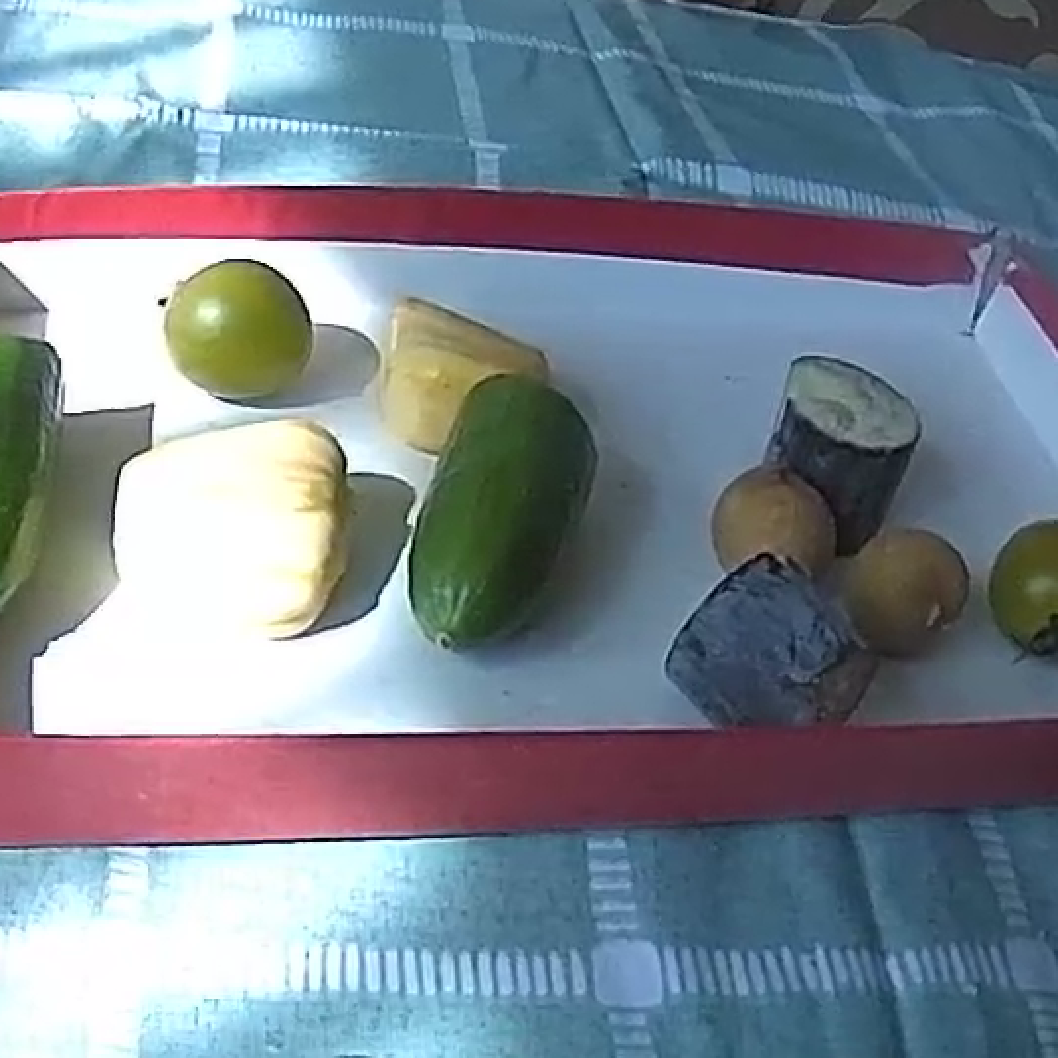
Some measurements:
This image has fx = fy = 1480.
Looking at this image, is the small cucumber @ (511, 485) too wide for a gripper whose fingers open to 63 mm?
no
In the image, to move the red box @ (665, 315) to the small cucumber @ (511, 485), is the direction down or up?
down
